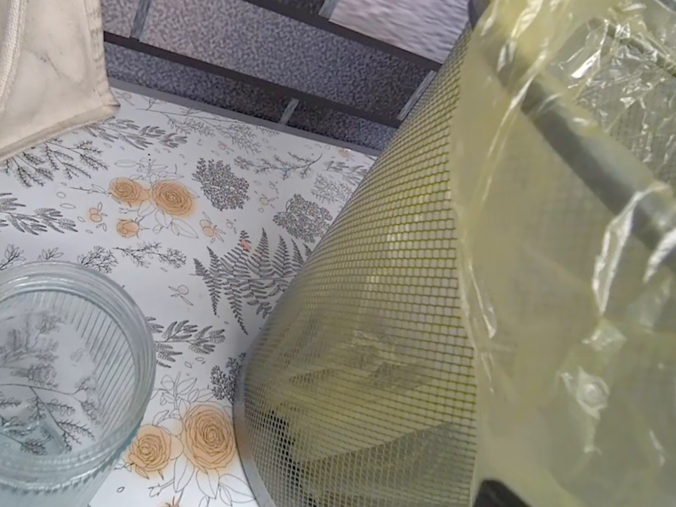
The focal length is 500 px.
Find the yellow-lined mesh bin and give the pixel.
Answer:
(361, 377)

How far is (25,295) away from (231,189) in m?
0.296

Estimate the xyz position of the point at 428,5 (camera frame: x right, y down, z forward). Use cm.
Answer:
(9.3, -25.5, 57.8)

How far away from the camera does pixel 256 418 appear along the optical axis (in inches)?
12.63

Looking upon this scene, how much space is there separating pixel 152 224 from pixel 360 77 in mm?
334

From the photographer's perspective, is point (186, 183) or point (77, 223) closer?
point (77, 223)

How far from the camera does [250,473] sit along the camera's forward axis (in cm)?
32.3

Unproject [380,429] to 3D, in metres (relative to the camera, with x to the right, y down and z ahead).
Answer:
(0.016, 0.077, 0.255)

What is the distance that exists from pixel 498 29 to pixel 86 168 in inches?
13.31

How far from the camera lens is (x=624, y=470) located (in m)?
0.159

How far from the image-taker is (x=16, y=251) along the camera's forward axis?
1.021 ft

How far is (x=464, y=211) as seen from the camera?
172mm

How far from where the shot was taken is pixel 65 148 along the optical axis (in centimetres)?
38.4

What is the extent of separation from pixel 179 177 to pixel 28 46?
165mm

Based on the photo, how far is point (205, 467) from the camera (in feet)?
1.035

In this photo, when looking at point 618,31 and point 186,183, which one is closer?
point 618,31

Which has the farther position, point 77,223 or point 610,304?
point 77,223

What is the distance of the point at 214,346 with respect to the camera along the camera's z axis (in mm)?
367
